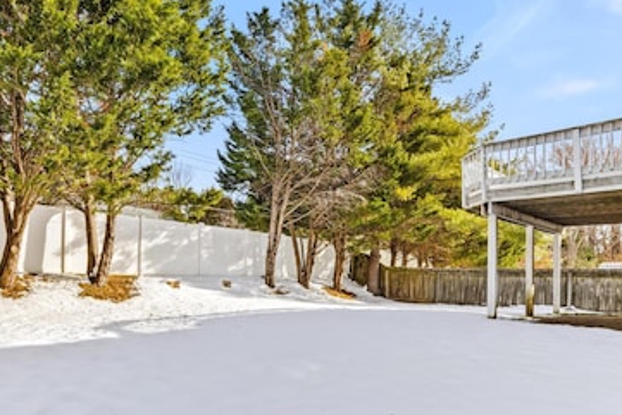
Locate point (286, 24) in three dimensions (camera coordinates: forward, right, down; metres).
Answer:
(14.32, -0.80, -5.07)

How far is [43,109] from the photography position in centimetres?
737

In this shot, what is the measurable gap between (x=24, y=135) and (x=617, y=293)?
15051mm

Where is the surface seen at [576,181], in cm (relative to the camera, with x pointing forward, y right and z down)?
(871, 428, -35)

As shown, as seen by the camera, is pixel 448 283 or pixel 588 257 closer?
pixel 448 283

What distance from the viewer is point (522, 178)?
30.7 feet

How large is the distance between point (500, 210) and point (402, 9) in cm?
956

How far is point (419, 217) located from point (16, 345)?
1258 centimetres

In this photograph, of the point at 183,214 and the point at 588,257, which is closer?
the point at 183,214

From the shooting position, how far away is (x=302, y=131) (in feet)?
46.2

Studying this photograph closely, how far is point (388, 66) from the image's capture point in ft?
54.4

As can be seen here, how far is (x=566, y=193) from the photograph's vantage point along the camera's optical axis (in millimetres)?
8926

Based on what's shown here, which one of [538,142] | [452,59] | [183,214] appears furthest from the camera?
[452,59]

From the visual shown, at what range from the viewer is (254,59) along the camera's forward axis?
46.7 feet

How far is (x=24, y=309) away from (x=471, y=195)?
29.1 ft

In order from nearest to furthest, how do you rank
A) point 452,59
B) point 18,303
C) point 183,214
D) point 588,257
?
point 18,303 < point 183,214 < point 452,59 < point 588,257

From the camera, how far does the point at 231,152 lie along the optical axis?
1478cm

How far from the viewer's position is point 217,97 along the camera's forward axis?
1143cm

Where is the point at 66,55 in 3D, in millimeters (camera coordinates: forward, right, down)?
(7809, -4070, -2490)

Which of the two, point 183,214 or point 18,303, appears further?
point 183,214

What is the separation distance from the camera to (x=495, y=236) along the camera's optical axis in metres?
9.86

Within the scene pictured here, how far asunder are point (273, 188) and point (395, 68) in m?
5.83

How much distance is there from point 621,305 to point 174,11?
1350cm
